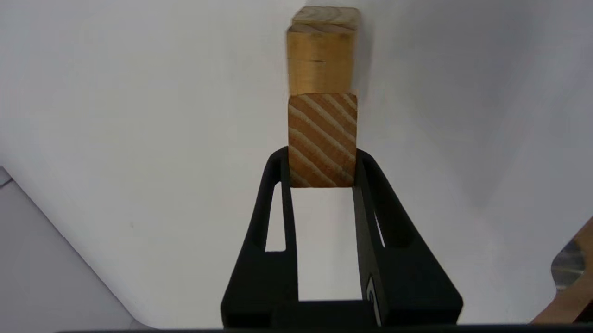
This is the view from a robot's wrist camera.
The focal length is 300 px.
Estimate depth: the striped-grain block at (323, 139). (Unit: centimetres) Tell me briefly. Around 10.8 cm.
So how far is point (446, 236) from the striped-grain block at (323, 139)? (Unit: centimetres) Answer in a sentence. It's about 18.5 cm.
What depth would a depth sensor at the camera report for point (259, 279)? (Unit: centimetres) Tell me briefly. Roughly 7.3 cm from the viewpoint.
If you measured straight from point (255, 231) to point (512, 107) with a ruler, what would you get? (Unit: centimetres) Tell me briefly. About 16.2 cm, straight-line.
